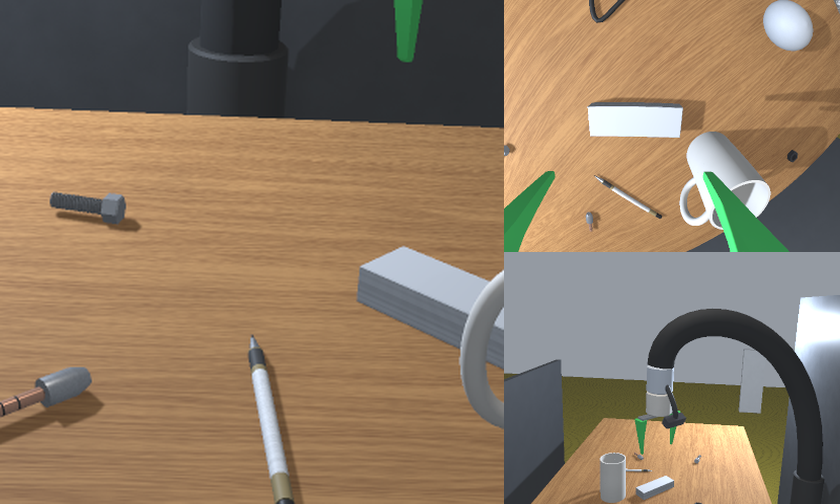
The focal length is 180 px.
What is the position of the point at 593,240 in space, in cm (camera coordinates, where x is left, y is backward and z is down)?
(16.0, -30.5, 24.1)

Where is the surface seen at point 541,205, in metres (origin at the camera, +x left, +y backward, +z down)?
(0.242, -0.255, 0.145)

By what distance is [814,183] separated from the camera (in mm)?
437

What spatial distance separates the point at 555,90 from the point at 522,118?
0.242 feet

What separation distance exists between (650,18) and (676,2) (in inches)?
1.51

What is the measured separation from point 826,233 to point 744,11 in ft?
1.75

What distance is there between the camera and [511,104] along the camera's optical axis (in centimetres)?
18.8

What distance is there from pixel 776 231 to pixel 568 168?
1.842ft

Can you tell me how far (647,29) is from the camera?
193 millimetres

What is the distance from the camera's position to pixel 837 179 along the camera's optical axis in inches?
15.04

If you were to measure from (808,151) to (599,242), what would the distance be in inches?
18.70

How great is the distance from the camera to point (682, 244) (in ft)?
1.12

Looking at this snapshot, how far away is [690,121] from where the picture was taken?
0.24 m

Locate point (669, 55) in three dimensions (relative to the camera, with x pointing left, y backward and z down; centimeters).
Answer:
(0.1, -20.7, -8.4)

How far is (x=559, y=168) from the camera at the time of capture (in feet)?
0.77

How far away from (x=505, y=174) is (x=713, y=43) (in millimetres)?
398

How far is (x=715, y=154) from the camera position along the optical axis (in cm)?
19.8

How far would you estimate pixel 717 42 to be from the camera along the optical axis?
0.21 metres
